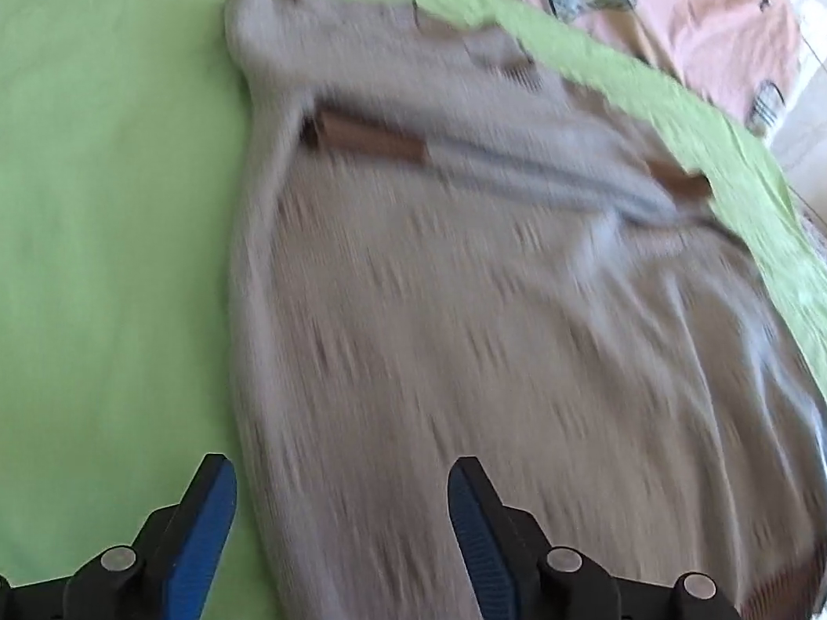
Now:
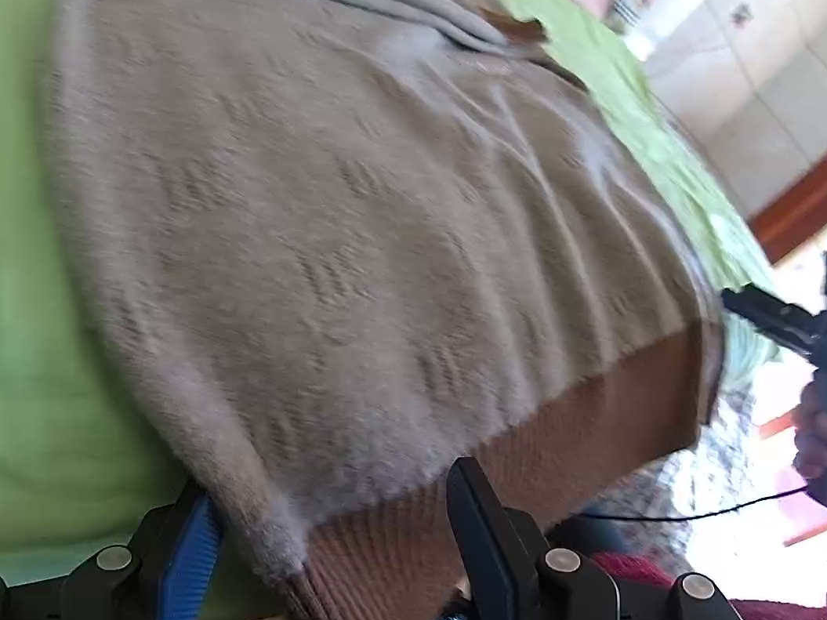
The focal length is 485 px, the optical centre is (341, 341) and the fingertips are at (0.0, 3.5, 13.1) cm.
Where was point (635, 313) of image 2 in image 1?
[773, 542]
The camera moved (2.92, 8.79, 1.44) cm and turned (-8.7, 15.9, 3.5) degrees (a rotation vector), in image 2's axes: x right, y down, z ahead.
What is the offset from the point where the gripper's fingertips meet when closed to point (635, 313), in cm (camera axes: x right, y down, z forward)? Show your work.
Match in image 1: (773, 542)
Lens distortion: too large to triangulate
Estimated depth ≈ 23.5 cm
Right of the camera ≈ 16.5 cm
Down from the camera ≈ -1.5 cm
From the fingertips = (right, down, depth) - fingertips = (16.5, -1.5, 23.5) - (0.0, 3.5, 13.1) = (16.5, -5.0, 10.4) cm
Would the fingertips close on that exact spot? no
